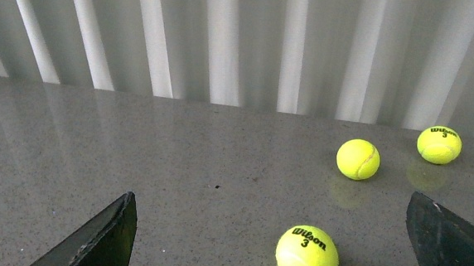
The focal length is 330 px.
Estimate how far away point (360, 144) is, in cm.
53.6
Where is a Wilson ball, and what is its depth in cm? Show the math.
Position in the image: (306, 251)
Endpoints: (276, 257), (338, 257)
Span in the image = 338 - 276 = 62 px
Real span ≈ 6.8 cm
Depth = focal length * real span / span in the image = 330 * 6.8 / 62 = 36.2 cm
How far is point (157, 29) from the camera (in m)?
0.701
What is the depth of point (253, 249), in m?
0.421
